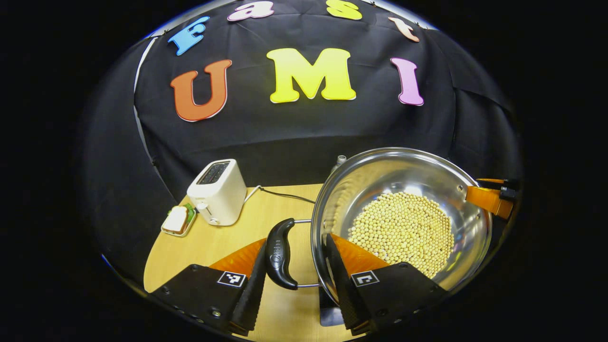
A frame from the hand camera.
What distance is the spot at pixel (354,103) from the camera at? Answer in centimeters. Depth: 50.9 centimeters.
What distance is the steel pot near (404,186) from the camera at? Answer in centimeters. Depth: 20.6 centimeters.
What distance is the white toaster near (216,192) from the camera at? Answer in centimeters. Depth: 25.5 centimeters.
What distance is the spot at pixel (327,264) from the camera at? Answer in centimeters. Depth: 10.1 centimeters.
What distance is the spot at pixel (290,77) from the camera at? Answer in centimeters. Depth: 45.0 centimeters.
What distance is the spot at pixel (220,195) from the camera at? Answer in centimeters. Depth: 26.3 centimeters.
